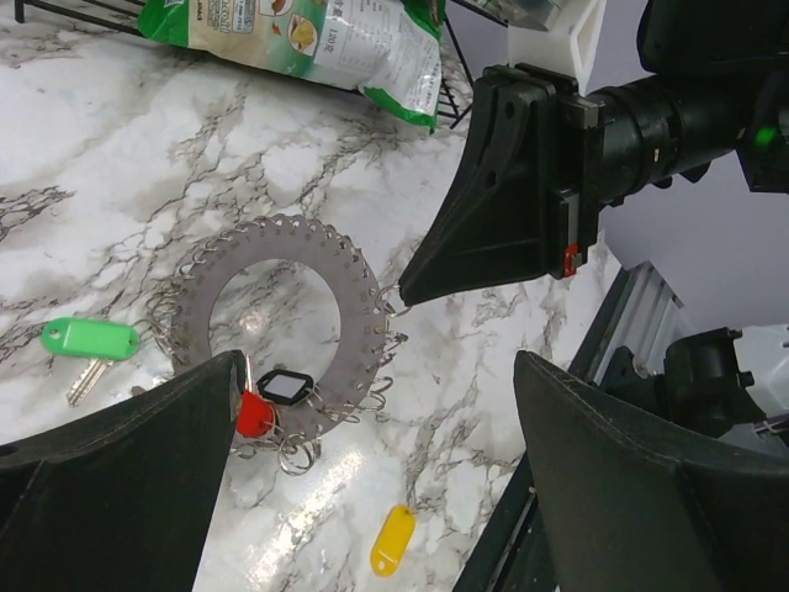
From the camera's view, which way should the green key at x=69, y=336 be slid if it is meant to get closer to the yellow key at x=396, y=533 sideways: left or right?
right
Which side of the green key at x=69, y=336 needs a block so the yellow key at x=396, y=533 can't slide sideways into it, right or left, from the camera's view?
right
